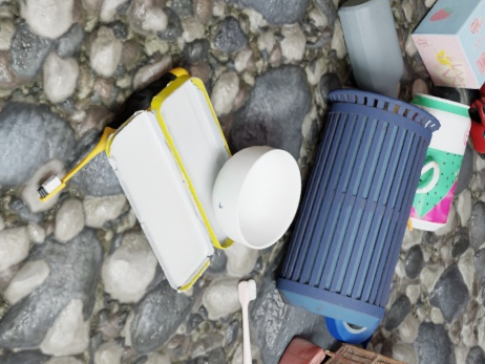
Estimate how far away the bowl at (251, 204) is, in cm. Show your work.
Edges: (258, 146), (258, 250)
True span ≈ 10.9 cm
Span in the image = 250 - 146 = 104 px
Focal length ≈ 960 px
Distance = focal length · true span / span in the image = 960 · 10.9 / 104 = 100.6 cm
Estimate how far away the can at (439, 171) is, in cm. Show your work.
Edges: (437, 96), (434, 231)
True span ≈ 17.5 cm
Span in the image = √((437 - 434)² + (231 - 96)²) = 135 px
Distance = focal length · true span / span in the image = 960 · 17.5 / 135 = 124.4 cm
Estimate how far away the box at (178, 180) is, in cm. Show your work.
Edges: (175, 69), (184, 290)
True span ≈ 22.4 cm
Span in the image = √((184 - 175)² + (290 - 69)²) = 221 px
Distance = focal length · true span / span in the image = 960 · 22.4 / 221 = 97.3 cm
